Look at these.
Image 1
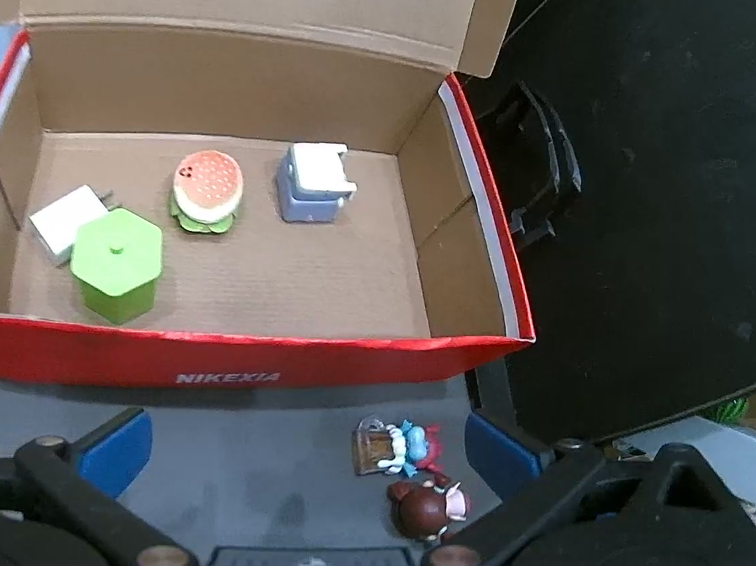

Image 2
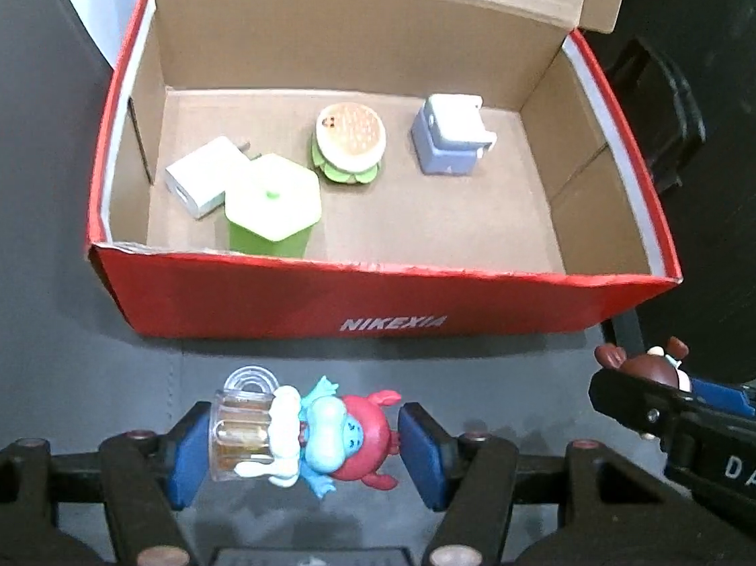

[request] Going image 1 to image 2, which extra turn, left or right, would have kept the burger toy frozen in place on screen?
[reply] Right.
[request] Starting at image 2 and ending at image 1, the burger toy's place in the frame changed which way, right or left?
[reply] Left.
